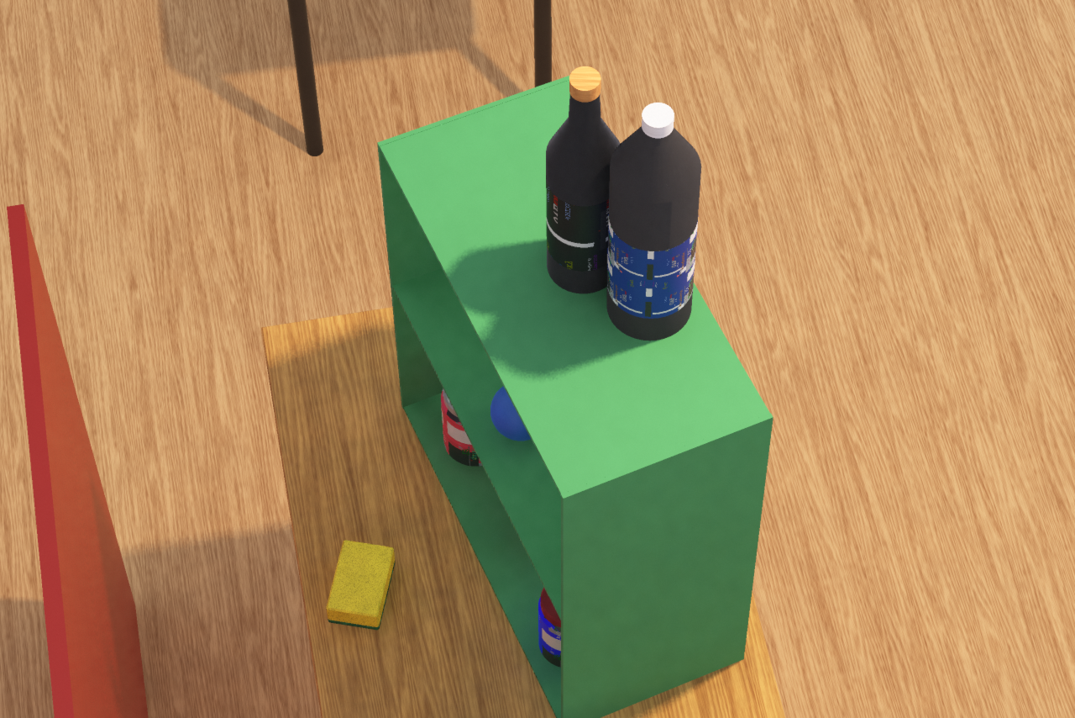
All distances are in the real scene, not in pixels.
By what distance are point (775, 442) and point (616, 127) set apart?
0.657 m

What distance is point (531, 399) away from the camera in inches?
106.01

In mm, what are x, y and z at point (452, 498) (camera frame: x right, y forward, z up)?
(-103, 3233, -168)

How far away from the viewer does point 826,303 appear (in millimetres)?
4211

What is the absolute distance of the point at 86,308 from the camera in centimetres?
421.8

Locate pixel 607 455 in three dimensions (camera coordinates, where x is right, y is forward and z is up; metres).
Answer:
(0.070, 2.655, -0.096)

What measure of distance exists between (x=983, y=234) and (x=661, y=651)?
1.501 meters

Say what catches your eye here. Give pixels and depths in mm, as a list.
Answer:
- sponge [360, 584]: 3134 mm

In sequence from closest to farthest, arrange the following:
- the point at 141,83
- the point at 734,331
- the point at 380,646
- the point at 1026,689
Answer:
the point at 380,646, the point at 1026,689, the point at 734,331, the point at 141,83

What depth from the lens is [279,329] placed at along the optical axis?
338.0 centimetres

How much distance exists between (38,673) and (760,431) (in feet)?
5.093

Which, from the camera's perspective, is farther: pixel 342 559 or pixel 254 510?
pixel 254 510

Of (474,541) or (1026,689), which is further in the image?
(1026,689)

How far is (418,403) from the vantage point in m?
3.309

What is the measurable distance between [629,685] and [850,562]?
98.3 centimetres

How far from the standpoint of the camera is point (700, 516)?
2782 mm

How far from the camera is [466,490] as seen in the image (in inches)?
127.51

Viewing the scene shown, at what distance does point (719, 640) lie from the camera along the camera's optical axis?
3.044 meters
